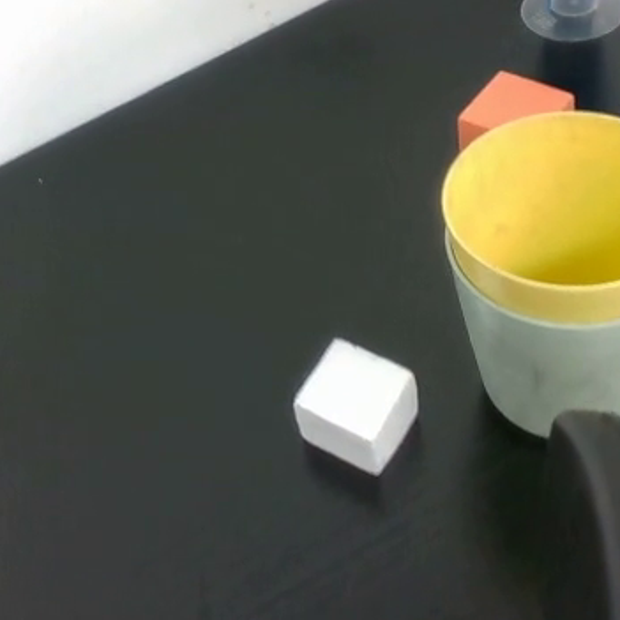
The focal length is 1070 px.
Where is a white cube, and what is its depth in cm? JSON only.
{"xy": [359, 403], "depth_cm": 41.0}
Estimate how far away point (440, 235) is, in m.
0.50
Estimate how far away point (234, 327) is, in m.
0.49
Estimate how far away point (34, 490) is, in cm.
44.8
